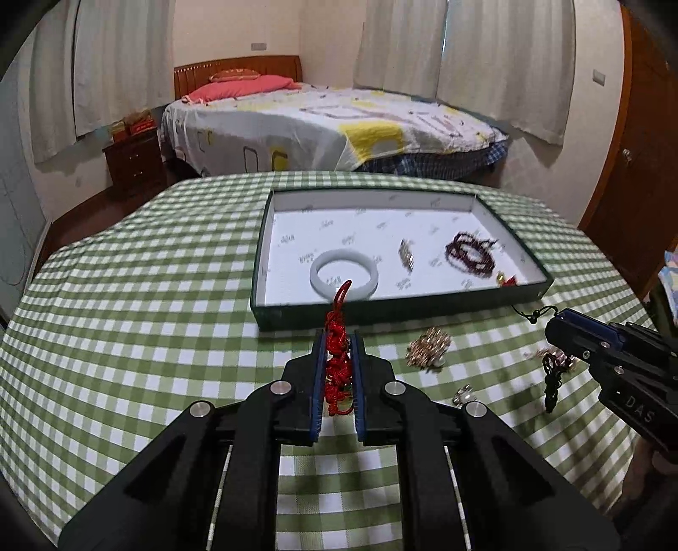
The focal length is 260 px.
Check: the bed near x=322, y=127 nearer than 40 cm to camera? (Y/N)
N

Please report the distance between the lens and the nightstand near x=134, y=161. Measure in cm. A rough figure will do. Number only.
135

the gold brooch near x=428, y=350 or the small brooch near x=407, y=252 nearer to camera
gold brooch

Estimate the camera's range to the surface at x=438, y=222. Measure in cm. A rough figure will do. Number only.
36

Please tell me the depth of the surface at x=172, y=80 as seen from the camera. Measure in cm. A rough figure will do. Number only.
134

